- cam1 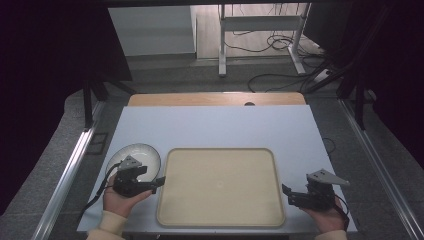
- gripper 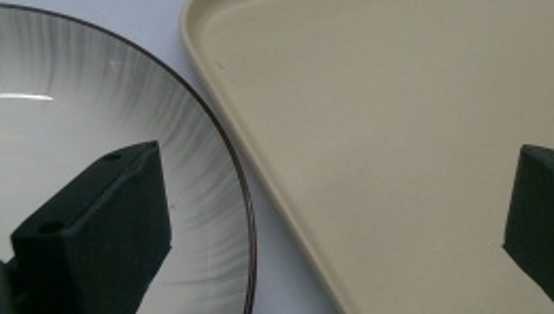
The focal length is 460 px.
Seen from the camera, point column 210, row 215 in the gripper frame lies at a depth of 15.3 centimetres.
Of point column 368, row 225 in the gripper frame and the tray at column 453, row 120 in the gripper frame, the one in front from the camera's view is point column 368, row 225 in the gripper frame.
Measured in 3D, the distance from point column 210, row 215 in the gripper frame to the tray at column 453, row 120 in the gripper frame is 12.2 centimetres.
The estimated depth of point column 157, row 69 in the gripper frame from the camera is 16.4 centimetres.
